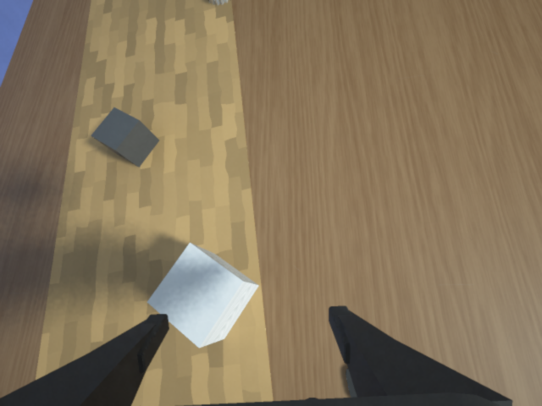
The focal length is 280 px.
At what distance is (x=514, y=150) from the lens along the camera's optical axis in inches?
9.68

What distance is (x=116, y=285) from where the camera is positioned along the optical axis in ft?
0.883

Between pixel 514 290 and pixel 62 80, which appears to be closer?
pixel 514 290

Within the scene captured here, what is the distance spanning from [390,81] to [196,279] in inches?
10.44

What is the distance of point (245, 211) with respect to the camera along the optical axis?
0.887 feet

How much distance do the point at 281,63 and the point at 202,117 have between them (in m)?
0.108

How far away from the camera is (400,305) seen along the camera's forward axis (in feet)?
0.730

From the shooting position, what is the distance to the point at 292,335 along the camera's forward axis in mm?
229

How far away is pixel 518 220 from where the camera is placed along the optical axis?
0.228 meters

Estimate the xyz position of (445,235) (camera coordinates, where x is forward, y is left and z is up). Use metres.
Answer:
(0.234, -0.143, -0.027)

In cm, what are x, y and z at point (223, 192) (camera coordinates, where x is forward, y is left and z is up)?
(28.1, 4.7, 1.0)

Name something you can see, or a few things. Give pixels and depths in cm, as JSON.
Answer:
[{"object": "cube", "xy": [202, 295], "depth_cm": 20.0}]

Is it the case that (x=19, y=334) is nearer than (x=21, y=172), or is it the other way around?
(x=19, y=334)

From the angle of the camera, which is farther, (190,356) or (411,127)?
(411,127)

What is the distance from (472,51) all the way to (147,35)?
383 millimetres

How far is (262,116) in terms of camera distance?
0.997 ft

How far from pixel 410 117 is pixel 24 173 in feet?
1.422

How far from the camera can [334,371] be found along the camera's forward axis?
0.708 ft
